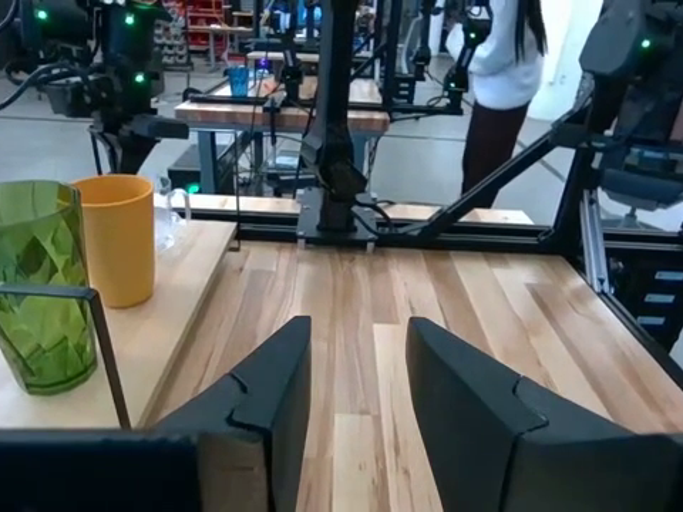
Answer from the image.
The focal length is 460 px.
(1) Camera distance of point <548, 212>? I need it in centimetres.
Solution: 290.6 cm.
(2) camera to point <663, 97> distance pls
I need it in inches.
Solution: 22.9 in.
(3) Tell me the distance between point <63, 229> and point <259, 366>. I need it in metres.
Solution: 0.306 m.
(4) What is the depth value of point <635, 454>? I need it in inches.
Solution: 1.6 in.
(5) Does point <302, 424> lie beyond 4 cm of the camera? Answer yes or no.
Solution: Yes.
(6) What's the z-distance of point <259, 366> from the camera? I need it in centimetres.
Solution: 7.8 cm.
